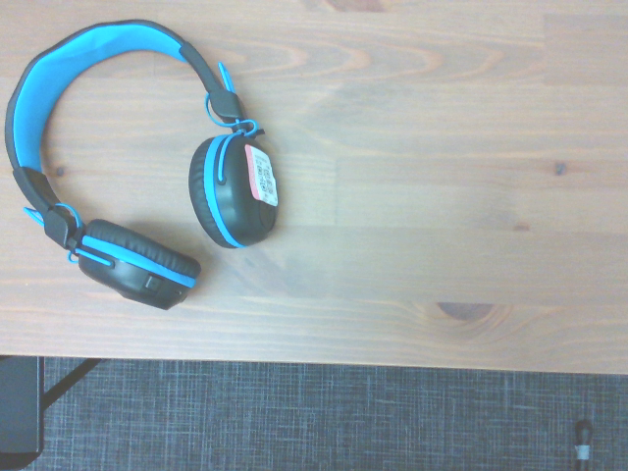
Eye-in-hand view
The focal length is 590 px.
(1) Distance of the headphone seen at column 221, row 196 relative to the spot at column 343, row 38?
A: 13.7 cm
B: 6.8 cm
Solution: A
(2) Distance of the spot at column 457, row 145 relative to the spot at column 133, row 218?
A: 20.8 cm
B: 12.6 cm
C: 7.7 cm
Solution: A
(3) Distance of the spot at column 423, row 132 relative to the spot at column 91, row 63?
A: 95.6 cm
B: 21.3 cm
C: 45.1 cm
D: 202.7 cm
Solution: B
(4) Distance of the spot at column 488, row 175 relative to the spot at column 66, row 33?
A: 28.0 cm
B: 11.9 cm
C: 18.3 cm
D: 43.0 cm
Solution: A
